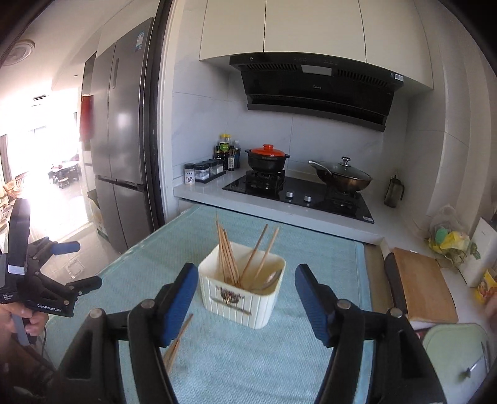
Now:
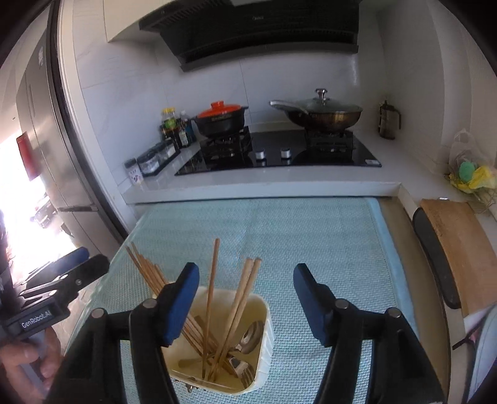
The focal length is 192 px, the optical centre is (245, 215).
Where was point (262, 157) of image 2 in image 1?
[290, 196]
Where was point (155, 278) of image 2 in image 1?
[222, 236]
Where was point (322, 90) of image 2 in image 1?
[347, 158]
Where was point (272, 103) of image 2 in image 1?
[309, 161]
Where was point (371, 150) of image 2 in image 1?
[370, 211]
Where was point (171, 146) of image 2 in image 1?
[221, 165]
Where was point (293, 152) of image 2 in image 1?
[313, 199]
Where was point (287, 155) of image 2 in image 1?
[308, 200]
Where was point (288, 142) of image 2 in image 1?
[311, 191]
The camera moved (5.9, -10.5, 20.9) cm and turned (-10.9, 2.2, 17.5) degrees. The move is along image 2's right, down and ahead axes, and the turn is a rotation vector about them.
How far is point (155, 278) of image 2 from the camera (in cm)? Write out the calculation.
In image 1: (222, 236)
Lens distortion: too large to triangulate
Depth ≈ 23.6 cm
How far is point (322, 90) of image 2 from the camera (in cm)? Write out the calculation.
In image 1: (347, 158)
Lens distortion: too large to triangulate
Depth ≈ 56.2 cm
